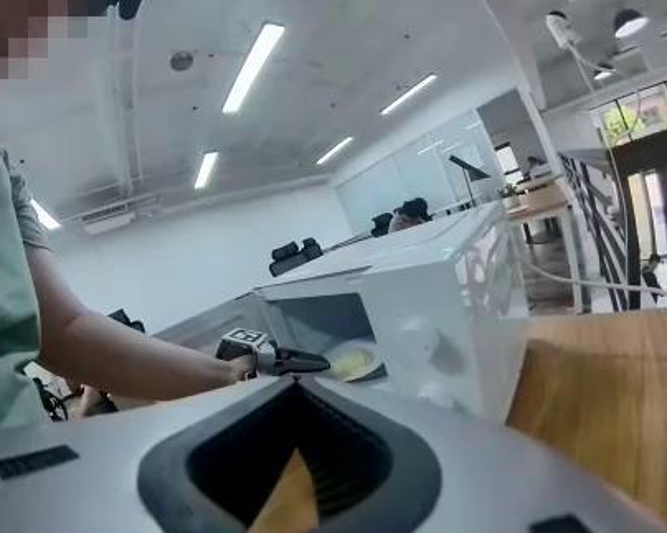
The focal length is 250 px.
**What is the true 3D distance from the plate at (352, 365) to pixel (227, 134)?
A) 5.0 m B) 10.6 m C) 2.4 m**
A) 5.0 m

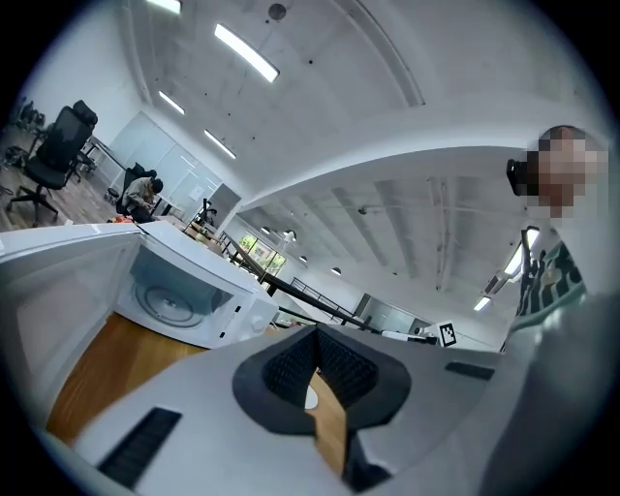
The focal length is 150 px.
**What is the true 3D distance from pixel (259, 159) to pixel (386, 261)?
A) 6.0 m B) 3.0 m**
A) 6.0 m

